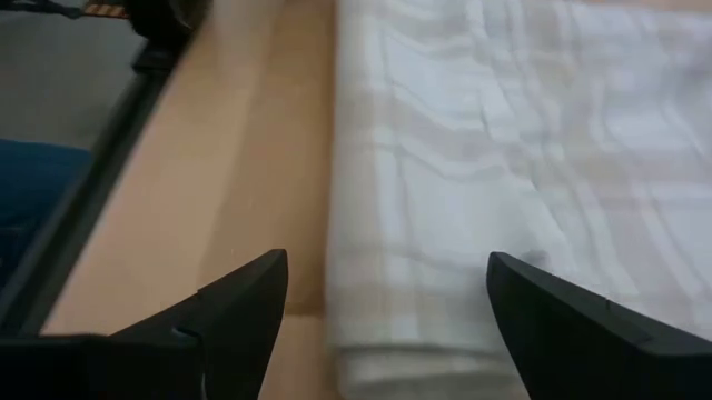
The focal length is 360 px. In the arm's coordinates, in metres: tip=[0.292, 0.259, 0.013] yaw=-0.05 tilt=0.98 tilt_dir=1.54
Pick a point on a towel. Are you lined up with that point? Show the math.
Towel: at (500, 167)
Going straight down, the gripper lands at: (391, 261)
Error right in the picture ≈ 0.049 m
Error up in the picture ≈ 0.053 m
Picture right, in the arm's axes = (cos(yaw), sin(yaw)) = (cos(-0.05), sin(-0.05)) = (0.999, -0.050)
Picture up, in the arm's axes = (-sin(yaw), cos(yaw)) = (0.050, 0.999)
Move = error right × picture right + error up × picture up = 0.049 × (0.999, -0.050) + 0.053 × (0.050, 0.999) = (0.052, 0.050) m
New position = tip + move = (0.292, 0.259) + (0.052, 0.050) = (0.344, 0.309) m
Distance to move = √(0.052² + 0.050²) = 0.072 m
Lined up (within 0.02 m)? 0.072 ≥ 0.02, so no
